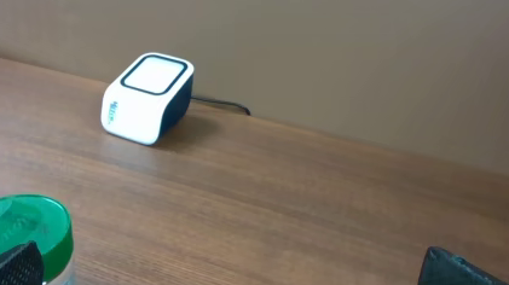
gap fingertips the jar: 20.4 cm
